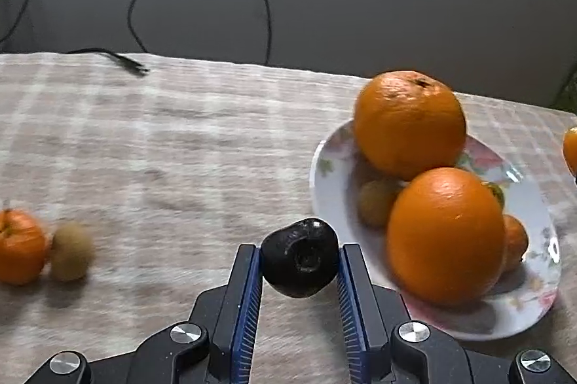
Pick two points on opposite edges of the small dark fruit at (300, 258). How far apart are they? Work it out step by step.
Physical size ≈ 2.2 cm
Edge pixels: (286, 226), (315, 293)
Size in the image = sqrt((315 - 286)^2 + (293 - 226)^2) = 73 px
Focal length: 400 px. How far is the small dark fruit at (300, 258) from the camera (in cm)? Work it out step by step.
Distance from the camera = focal length * physical size / size in the image = 400 * 2.2 / 73 = 12.1 cm
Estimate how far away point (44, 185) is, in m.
0.21
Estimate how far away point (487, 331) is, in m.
0.17
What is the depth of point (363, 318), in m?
0.09
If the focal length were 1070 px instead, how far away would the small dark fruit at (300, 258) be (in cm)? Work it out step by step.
Distance from the camera = focal length * physical size / size in the image = 1070 * 2.2 / 73 = 32.2 cm
